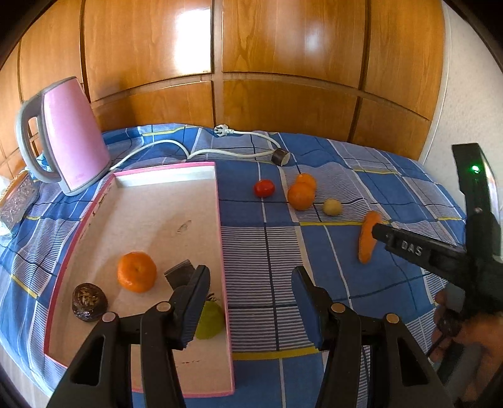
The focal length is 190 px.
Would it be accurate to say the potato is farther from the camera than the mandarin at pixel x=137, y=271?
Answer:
yes
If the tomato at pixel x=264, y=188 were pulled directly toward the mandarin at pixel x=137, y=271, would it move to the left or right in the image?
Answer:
left
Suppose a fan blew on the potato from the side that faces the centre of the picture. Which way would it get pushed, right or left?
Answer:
right
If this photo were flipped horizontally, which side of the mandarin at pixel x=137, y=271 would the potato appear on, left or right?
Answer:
left
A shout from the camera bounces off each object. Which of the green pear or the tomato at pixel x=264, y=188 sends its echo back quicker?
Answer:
the green pear
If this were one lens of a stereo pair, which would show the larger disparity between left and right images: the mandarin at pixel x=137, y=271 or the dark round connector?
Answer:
the mandarin
